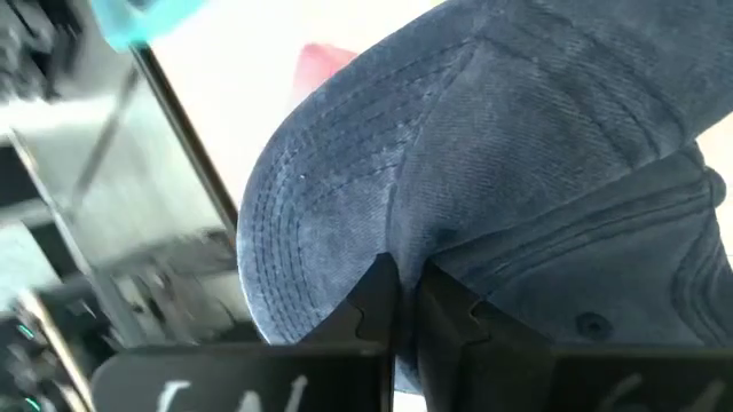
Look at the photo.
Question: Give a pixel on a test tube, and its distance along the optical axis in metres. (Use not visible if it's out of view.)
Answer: not visible

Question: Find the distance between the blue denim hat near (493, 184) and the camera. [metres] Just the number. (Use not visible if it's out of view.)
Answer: 0.10

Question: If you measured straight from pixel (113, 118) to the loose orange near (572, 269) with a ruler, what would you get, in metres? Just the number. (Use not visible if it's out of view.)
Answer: not visible

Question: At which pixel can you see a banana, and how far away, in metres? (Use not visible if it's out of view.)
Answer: not visible

